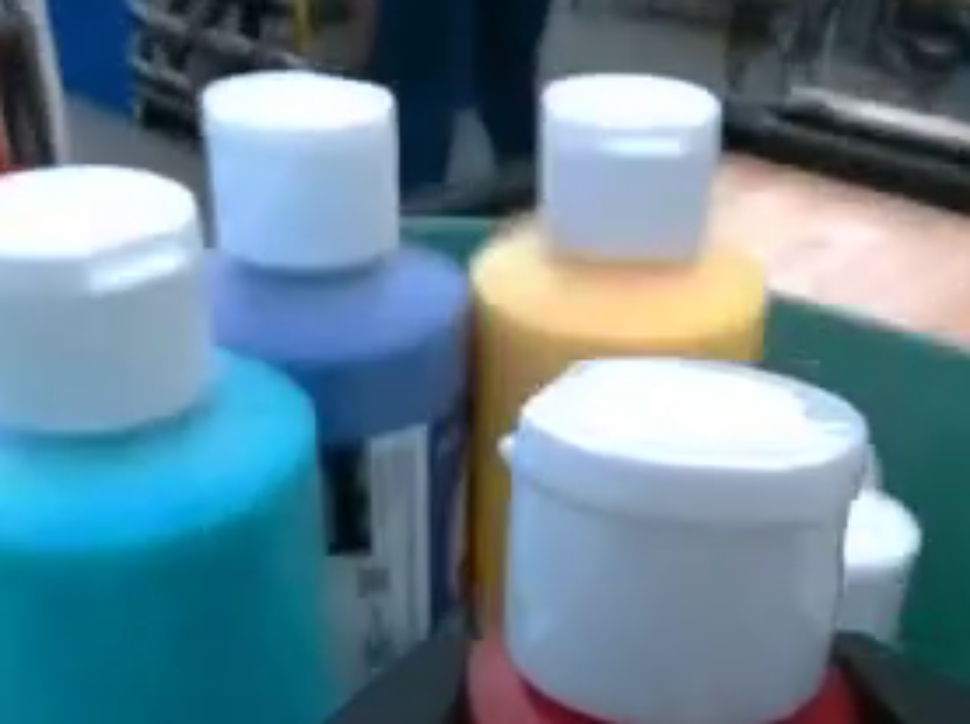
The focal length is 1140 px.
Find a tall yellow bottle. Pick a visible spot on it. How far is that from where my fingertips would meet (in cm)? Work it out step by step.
Where the fingertips would meet: at (654, 694), depth ≈ 11.0 cm
Tall yellow bottle: at (604, 278), depth ≈ 17.7 cm
Forward = object depth - fingertip depth = 17.7 - 11.0 = 6.7 cm
Right of the fingertips ≈ -0.2 cm
Down from the fingertips ≈ -5.3 cm
Total distance = √(forward² + right² + down²) = √(6.7² + (-0.2)² + (-5.3)²) = 8.5 cm
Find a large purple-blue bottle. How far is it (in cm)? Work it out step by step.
Position in the image: (341, 306)
Edge pixels: (259, 76), (450, 609)
Size in the image = √((450 - 259)² + (609 - 76)²) = 566 px
Physical size ≈ 9.1 cm
Distance from the camera = focal length × physical size / size in the image = 1140 × 9.1 / 566 = 18.3 cm
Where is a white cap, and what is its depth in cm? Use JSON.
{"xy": [68, 243], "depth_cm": 11.6}
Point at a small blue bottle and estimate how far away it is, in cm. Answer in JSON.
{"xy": [106, 470], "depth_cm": 12.7}
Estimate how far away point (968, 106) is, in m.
2.206
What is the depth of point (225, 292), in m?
0.164
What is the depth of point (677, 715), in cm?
8.1
